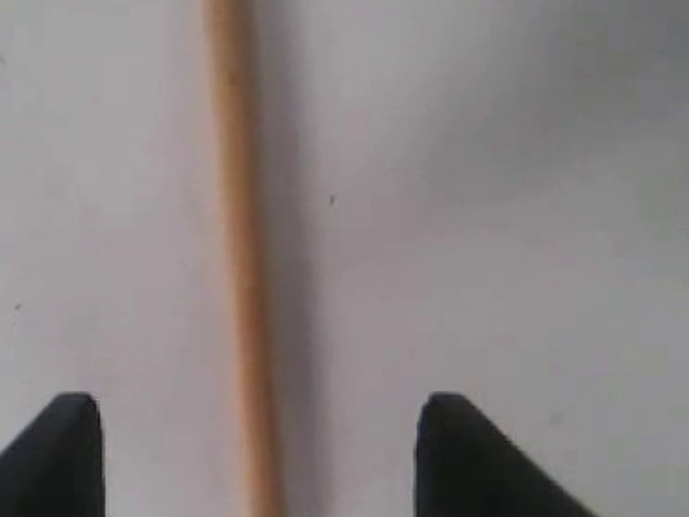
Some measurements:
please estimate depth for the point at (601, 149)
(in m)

about 0.163 m

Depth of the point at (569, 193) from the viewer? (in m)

about 0.163 m

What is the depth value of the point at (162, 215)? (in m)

about 0.153 m

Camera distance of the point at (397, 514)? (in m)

about 0.163 m

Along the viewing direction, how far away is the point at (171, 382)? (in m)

about 0.155 m

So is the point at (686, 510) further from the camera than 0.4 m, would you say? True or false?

false

